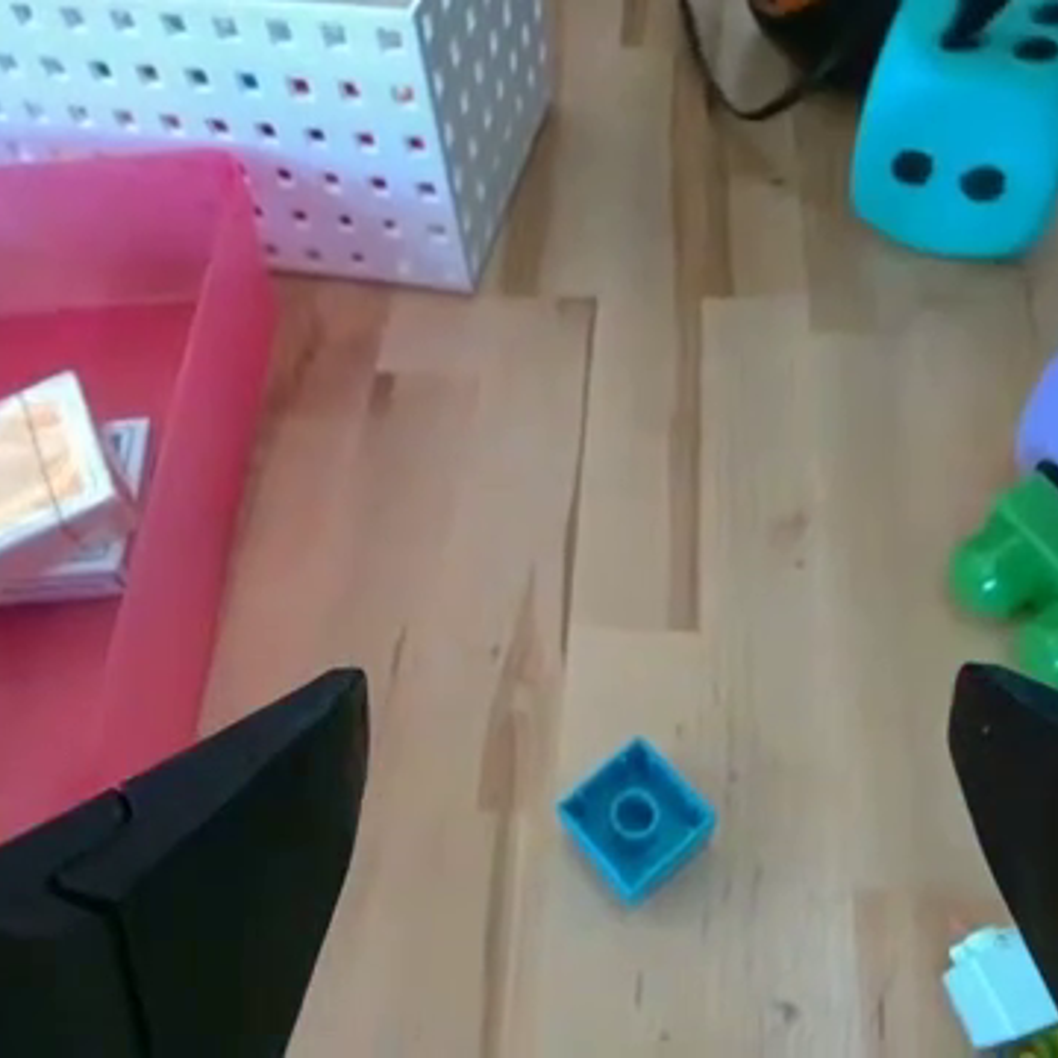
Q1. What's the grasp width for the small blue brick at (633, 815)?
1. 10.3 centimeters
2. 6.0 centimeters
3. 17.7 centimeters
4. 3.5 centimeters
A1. 4

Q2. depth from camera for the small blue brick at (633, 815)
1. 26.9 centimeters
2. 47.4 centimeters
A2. 1

